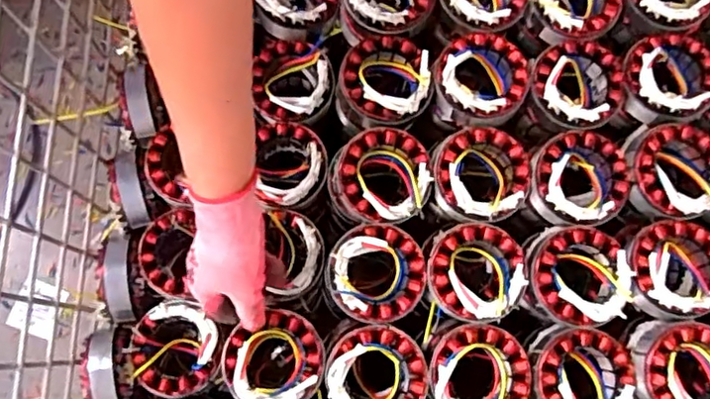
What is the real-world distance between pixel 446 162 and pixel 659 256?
0.20 metres

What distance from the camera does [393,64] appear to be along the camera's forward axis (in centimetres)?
60.5

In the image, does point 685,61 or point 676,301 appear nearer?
point 676,301

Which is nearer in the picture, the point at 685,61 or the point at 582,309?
the point at 582,309

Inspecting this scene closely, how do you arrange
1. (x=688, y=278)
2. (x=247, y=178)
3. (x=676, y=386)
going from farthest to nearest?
(x=688, y=278) > (x=676, y=386) > (x=247, y=178)

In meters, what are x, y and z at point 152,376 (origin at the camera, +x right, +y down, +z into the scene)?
(-0.189, 0.165, 0.579)

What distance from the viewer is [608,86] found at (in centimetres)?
58.6

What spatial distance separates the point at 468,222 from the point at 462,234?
0.02m

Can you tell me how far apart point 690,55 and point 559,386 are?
33.7 centimetres

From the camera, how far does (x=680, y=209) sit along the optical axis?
571mm

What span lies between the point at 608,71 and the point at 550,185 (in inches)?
5.13

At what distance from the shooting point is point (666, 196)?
0.56 m

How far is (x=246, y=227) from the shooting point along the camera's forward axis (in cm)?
46.3

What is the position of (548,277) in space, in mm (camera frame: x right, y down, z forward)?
(169, 68, 545)

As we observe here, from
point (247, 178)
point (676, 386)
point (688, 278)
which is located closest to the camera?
point (247, 178)

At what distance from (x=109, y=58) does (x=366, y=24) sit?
268 mm

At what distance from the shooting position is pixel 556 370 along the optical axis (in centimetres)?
53.6

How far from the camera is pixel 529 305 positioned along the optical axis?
590 millimetres

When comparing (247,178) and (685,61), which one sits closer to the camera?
(247,178)

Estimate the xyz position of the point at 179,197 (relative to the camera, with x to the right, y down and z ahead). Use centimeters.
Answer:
(-16.9, -0.2, 60.4)

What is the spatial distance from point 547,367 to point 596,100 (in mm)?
260

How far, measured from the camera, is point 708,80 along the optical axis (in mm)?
584

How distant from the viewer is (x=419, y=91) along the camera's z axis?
574 millimetres
